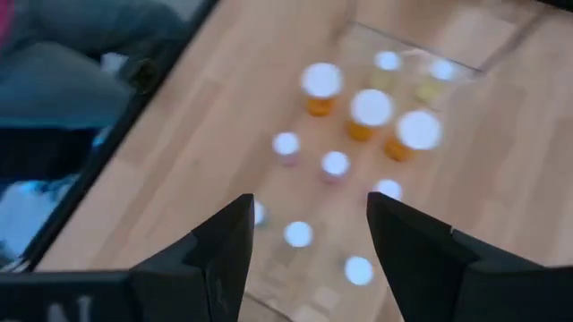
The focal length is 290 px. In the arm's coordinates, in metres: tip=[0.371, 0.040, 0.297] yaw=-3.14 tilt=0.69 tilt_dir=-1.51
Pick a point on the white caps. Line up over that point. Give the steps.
White caps: pixel (371, 107)
Spot straight below the gripper: (305, 241)
Gap right in the image ≈ 0.077 m
Gap up in the image ≈ 0.145 m
Image right, in the arm's axes = (cos(yaw), sin(yaw)) = (cos(-3.14), sin(-3.14)) = (-1.000, -0.002)
Image up, in the arm's axes = (-sin(yaw), cos(yaw)) = (0.002, -1.000)
Move = gap right × image right + gap up × image up = 0.077 × (-1.000, -0.002) + 0.145 × (0.002, -1.000) = (-0.077, -0.145) m
Goal = tip + move = (0.371, 0.040) + (-0.077, -0.145) = (0.294, -0.105) m
Length of the move = √((-0.077)² + (-0.145)²) = 0.164 m
Lined up to begin with (within 0.02 m)? 0.164 ≥ 0.02, so no
